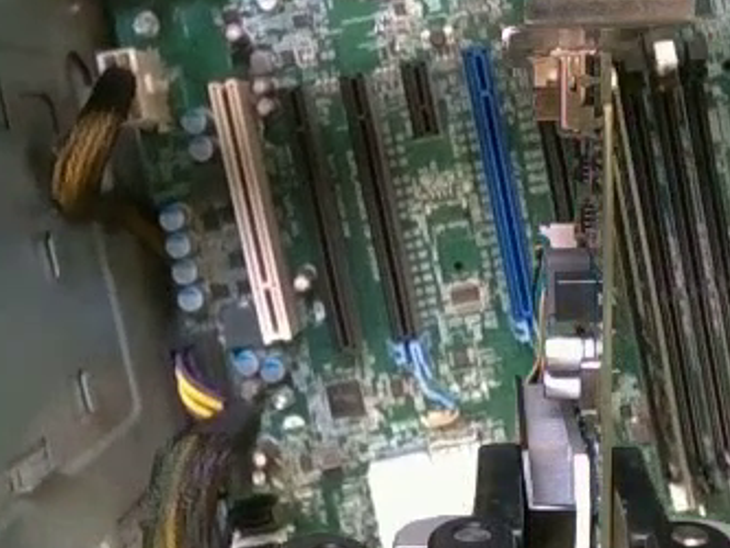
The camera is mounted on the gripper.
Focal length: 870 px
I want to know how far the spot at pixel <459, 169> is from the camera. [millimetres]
It's about 288 mm away.
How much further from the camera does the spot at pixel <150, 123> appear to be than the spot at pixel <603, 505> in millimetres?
165 mm, approximately.
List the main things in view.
Circuit board, expansion slots, cables, capacitors, metal case, gripper
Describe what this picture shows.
A robot or hand-held gripper is positioned over a green motherboard with white, black and blue slots, beside a grey metal panel and bundled cables.
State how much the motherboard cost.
The photo can't show what the motherboard cost, so I can't tell.
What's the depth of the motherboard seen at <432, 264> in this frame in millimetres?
That's 294 mm.
